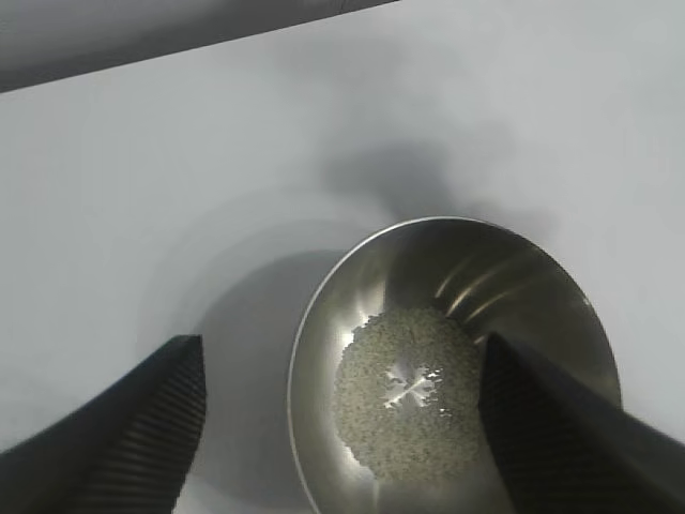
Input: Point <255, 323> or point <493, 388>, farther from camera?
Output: point <255, 323>
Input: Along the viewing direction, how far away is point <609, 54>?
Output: approximately 21.8 inches
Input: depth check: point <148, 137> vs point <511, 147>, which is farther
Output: point <511, 147>
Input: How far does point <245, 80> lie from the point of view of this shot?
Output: approximately 17.5 inches
